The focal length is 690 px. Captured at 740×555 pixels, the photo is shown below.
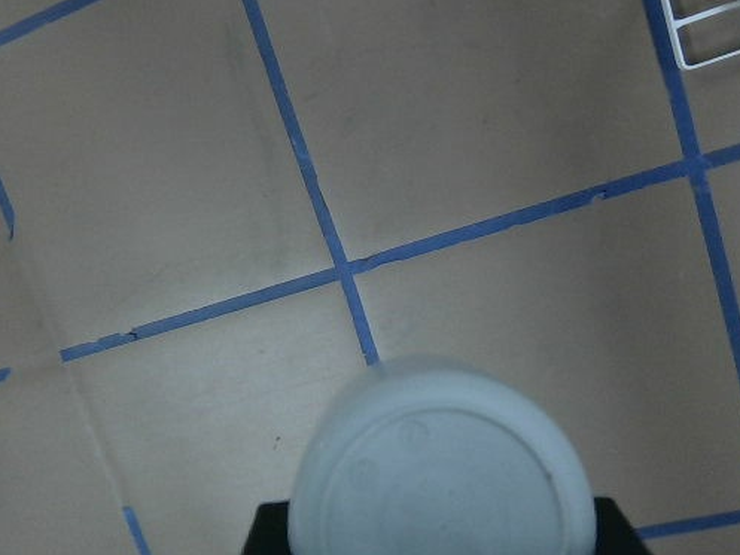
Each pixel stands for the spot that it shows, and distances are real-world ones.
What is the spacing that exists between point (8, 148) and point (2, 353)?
0.17 m

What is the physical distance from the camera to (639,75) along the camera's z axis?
0.42 m

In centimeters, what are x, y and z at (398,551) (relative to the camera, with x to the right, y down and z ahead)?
(0.5, 5.1, 12.8)

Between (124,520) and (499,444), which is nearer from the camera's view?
(499,444)

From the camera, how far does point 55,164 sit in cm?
52.1

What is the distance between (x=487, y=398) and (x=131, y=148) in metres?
0.44

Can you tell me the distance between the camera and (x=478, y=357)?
1.565ft

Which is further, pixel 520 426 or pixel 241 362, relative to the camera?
pixel 241 362

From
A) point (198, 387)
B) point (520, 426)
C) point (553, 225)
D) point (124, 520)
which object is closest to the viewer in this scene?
point (520, 426)

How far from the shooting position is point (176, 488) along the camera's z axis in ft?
1.83

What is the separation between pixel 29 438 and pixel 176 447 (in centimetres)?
13.6

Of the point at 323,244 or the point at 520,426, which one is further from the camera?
the point at 323,244

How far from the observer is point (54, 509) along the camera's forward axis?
0.59m

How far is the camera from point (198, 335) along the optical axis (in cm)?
52.3

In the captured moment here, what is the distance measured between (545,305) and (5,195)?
0.41 metres

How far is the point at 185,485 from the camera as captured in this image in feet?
1.82

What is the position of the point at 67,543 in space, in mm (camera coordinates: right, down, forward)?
(-260, 230, 595)

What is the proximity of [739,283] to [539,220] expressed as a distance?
129mm

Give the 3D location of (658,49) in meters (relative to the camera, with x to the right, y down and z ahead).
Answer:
(0.172, -0.136, 0.411)

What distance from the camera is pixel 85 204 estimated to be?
522 millimetres

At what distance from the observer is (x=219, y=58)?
0.47 meters

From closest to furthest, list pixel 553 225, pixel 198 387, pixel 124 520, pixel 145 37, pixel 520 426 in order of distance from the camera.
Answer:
pixel 520 426 → pixel 553 225 → pixel 145 37 → pixel 198 387 → pixel 124 520
